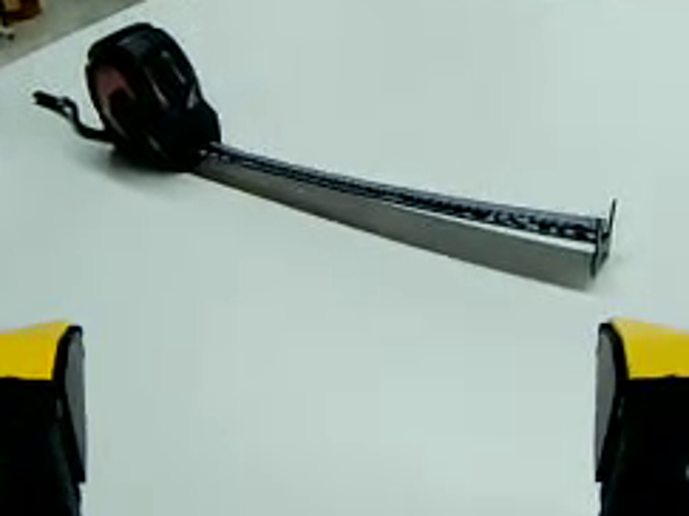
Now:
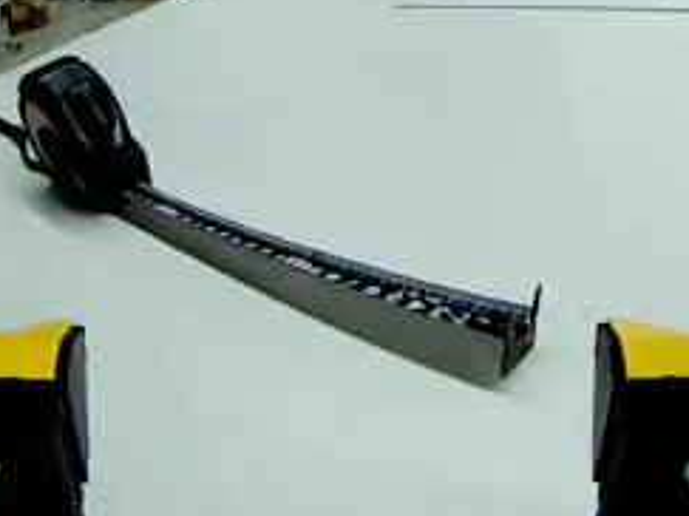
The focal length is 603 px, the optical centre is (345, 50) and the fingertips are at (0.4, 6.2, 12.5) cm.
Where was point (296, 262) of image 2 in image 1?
[389, 200]
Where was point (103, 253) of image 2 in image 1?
[178, 210]
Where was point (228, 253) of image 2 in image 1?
[318, 198]
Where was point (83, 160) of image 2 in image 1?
[157, 122]
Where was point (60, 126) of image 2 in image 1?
[138, 88]
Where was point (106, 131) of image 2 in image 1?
[183, 93]
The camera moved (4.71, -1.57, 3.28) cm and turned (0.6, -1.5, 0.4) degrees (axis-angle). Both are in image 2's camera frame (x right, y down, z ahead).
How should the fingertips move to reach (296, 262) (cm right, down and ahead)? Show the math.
Match in image 1: (389, 200)
Lens distortion: small
Corrected for the turn = (389, 200) rotated by (-0.6, 1.5, -0.4) degrees = (406, 207)
Shift in x = 406 - 296 = 110 px
Pixels from centre = 406 - 345 = 61 px
Depth = (focal length * move right - pixels from centre * move ahead) / shift = (603 * 4.71 - 61 * 3.28) / 110 = (2840.13 - 200.08) / 110 = 2640.05 / 110 = 24.0 cm
Right of the camera ~ -2.1 cm
Down from the camera ~ 8.9 cm
Offset = (right, down, depth) - fingertips = (-2.1, 8.9, 24.0) - (0.4, 6.2, 12.5) = (-2.5, 2.7, 11.5) cm
Between the fingers? no
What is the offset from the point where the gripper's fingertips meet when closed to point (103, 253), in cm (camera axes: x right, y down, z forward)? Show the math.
Match in image 1: (178, 210)
Lens distortion: too large to triangulate
Depth ~ 28.2 cm
Right of the camera ~ -12.6 cm
Down from the camera ~ 10.6 cm
Offset = (right, down, depth) - fingertips = (-12.6, 10.6, 28.2) - (0.4, 6.2, 12.5) = (-13.0, 4.4, 15.7) cm
Between the fingers? no
